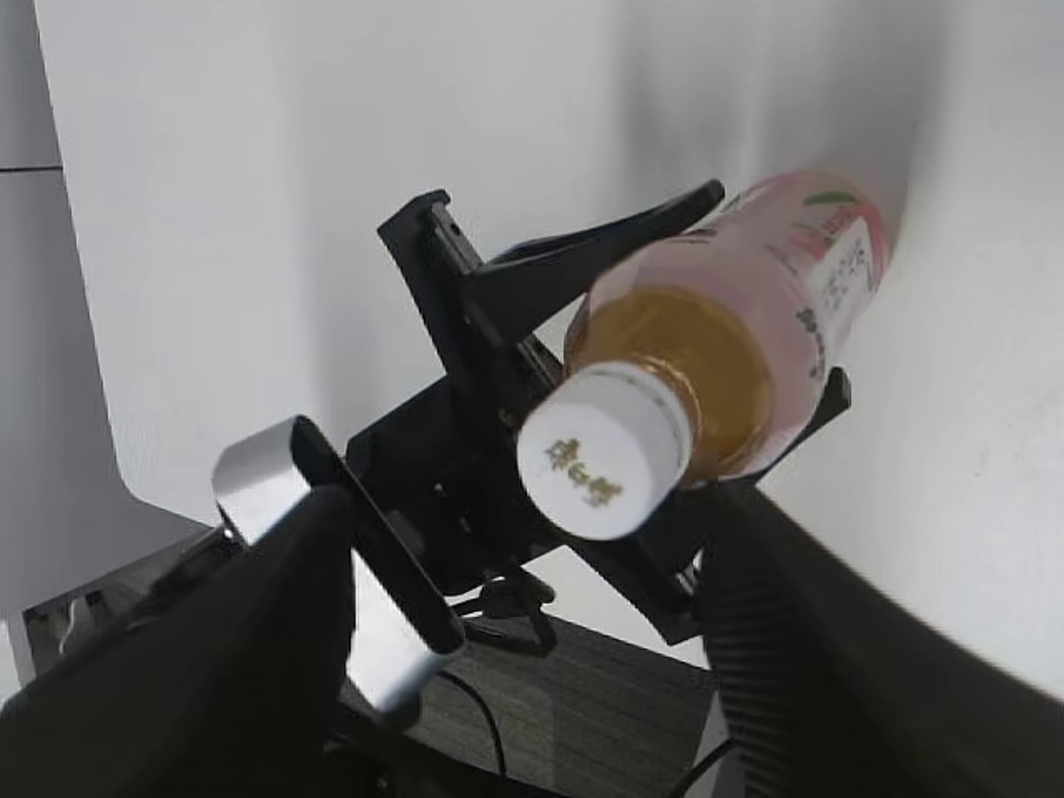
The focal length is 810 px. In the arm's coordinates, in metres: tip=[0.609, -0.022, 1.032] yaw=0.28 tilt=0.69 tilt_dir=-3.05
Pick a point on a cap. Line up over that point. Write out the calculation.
Cap: at (600, 453)
Where the gripper would land: (578, 507)
Offset right in the picture ≈ 0.003 m
Offset up in the picture ≈ 0.010 m
Picture right, in the arm's axes = (cos(yaw), sin(yaw)) = (cos(0.28), sin(0.28)) = (0.961, 0.276)
Picture up, in the arm's axes = (-sin(yaw), cos(yaw)) = (-0.276, 0.961)
Move = offset right · picture right + offset up · picture up = 0.003 · (0.961, 0.276) + 0.010 · (-0.276, 0.961) = (0.000, 0.010) m
Target = tip + move = (0.609, -0.022) + (0.000, 0.010) = (0.609, -0.012) m
Distance to move = √(0.000² + 0.010²) = 0.010 m
Lined up before moving (within 0.02 m)? 0.010 < 0.02, so yes
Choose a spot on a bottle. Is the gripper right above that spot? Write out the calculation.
Bottle: at (750, 325)
Where the gripper would land: (578, 507)
Offset right in the picture ≈ 0.007 m
Offset up in the picture ≈ 0.022 m
Picture right, in the arm's axes = (cos(yaw), sin(yaw)) = (cos(0.28), sin(0.28)) = (0.961, 0.276)
Picture up, in the arm's axes = (-sin(yaw), cos(yaw)) = (-0.276, 0.961)
Move = offset right · picture right + offset up · picture up = 0.007 · (0.961, 0.276) + 0.022 · (-0.276, 0.961) = (0.001, 0.023) m
Target = tip + move = (0.609, -0.022) + (0.001, 0.023) = (0.610, 0.001) m
Distance to move = √(0.001² + 0.023²) = 0.023 m
Lined up (within 0.02 m)? 0.023 ≥ 0.02, so no
